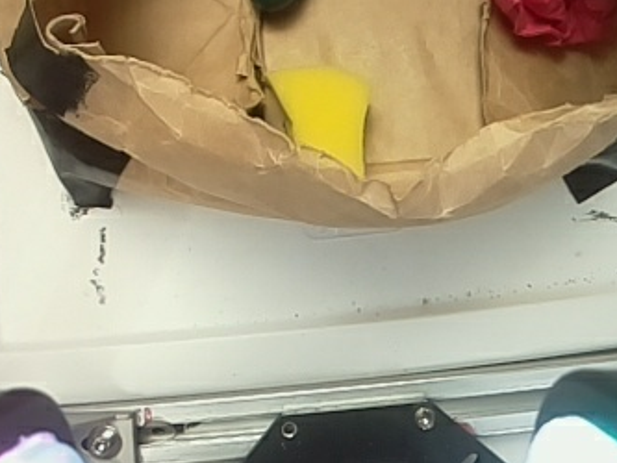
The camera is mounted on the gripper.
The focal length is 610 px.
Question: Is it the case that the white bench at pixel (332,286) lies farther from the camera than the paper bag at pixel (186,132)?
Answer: Yes.

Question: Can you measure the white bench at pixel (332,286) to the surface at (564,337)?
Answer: 10.9 cm.

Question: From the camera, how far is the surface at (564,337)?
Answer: 28.3 cm.

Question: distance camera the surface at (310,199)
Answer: 16.8 cm.

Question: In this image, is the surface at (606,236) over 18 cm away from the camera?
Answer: Yes.

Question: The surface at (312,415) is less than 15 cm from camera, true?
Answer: No.

